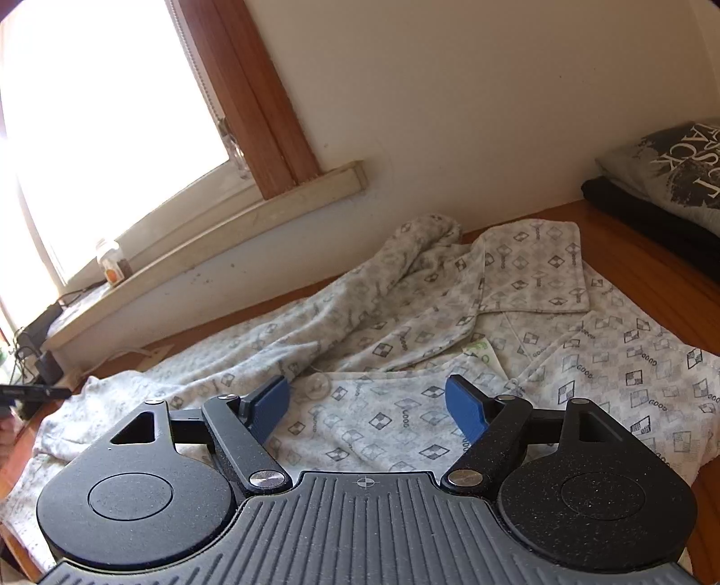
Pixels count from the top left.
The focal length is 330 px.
Prompt: Tell me the distance between the camera and the pale patterned pyjama shirt at pixel (495, 342). Answer in m. Round it.
Response: 0.18

Prompt: How much distance lies between the pale patterned pyjama shirt at pixel (495, 342) and the spot at (353, 43), point to point in m? Round it.
Response: 0.31

Prompt: What distance is the spot at (204, 285) from the camera at in m? Round it.
Response: 0.41

Prompt: Estimate depth: the spot at (151, 321). Answer in m. Round it.
Response: 0.45

Prompt: What depth does the camera see the spot at (180, 541) at in m? Round it.
Response: 0.04

Prompt: The spot at (143, 435): less than 0.1m from camera?
Response: Yes.

